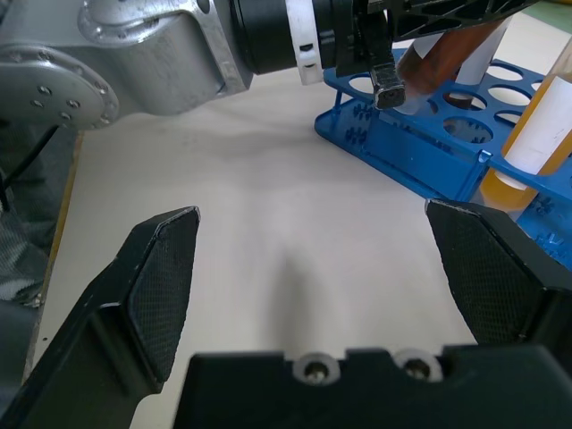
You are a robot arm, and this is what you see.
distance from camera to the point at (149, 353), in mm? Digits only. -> 66
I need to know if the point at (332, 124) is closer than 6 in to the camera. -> No.
